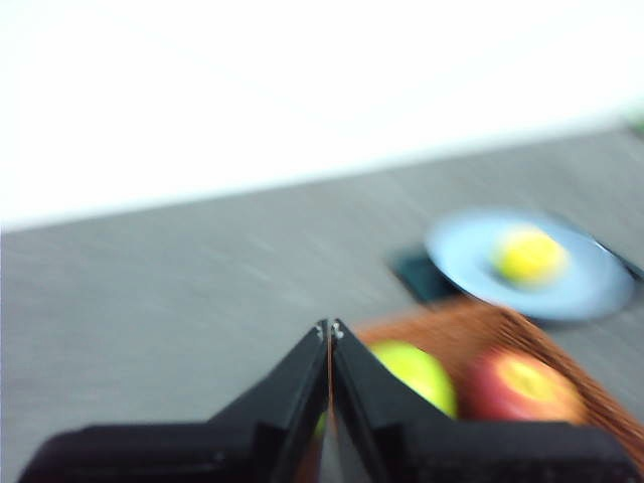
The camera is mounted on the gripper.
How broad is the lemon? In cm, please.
around 7.2 cm
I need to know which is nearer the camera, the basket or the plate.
the basket
